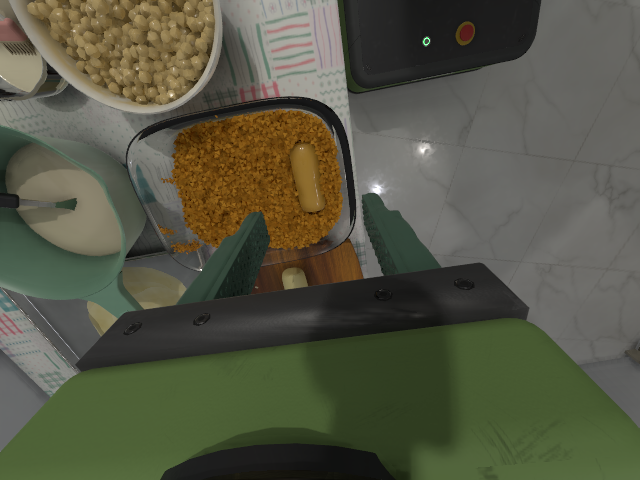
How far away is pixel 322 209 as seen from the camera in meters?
0.312

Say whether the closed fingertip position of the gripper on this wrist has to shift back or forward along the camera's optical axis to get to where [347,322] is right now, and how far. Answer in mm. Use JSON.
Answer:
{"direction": "back", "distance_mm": 123}

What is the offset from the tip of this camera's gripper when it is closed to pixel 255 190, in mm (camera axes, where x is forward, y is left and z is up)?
(104, 68, 40)

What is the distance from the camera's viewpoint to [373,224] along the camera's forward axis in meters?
0.139

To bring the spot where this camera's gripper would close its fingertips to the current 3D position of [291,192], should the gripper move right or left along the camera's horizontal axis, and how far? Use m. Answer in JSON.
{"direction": "left", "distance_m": 0.028}

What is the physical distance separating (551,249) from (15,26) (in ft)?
5.773

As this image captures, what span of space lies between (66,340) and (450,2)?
103.5cm

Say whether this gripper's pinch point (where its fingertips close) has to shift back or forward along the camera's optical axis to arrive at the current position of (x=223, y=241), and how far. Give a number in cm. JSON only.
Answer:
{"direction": "back", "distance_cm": 4.0}

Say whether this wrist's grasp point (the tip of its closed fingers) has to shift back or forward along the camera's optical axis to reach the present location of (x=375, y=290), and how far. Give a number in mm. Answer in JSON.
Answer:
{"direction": "back", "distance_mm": 115}

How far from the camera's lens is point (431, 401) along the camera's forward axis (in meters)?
0.043

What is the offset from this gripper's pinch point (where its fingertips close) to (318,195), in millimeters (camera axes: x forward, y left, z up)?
(105, -3, 34)

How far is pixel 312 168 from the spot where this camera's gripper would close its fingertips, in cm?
11.0

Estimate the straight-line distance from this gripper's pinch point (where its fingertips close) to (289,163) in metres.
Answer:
0.123

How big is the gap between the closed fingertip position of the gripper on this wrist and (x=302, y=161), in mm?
110

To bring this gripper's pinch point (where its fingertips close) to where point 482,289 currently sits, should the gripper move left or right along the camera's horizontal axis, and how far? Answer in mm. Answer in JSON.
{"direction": "right", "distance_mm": 44}

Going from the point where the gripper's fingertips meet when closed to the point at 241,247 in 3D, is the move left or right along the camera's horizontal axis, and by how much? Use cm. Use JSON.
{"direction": "left", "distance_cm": 3.7}

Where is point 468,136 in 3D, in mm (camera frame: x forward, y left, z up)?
(1018, -585, 408)

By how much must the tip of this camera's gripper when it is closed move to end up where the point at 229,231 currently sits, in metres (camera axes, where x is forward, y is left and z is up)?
(0.121, 0.103, -0.005)

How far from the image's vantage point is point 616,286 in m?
1.397

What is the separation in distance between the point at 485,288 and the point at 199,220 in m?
0.301
